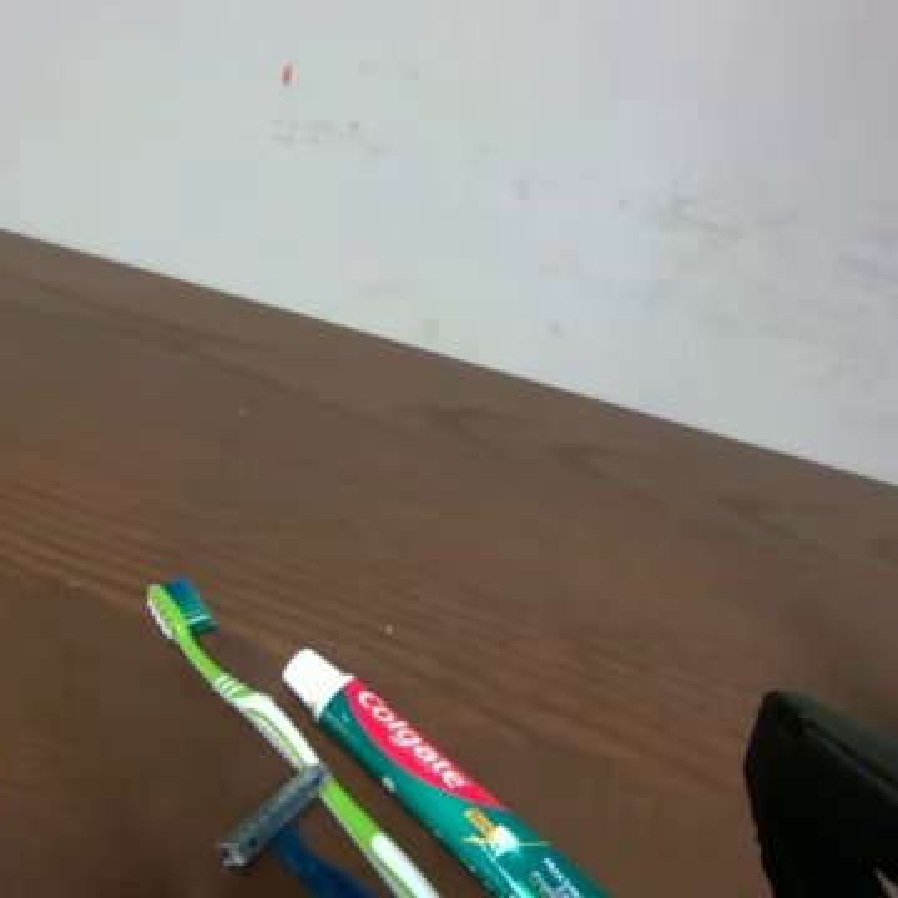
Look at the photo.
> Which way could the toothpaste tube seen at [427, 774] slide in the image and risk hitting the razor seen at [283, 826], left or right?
left
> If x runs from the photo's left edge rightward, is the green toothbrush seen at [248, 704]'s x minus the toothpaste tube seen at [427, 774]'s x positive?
no
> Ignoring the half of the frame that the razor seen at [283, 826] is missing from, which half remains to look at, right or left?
left
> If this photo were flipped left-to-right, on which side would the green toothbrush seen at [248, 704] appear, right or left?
right
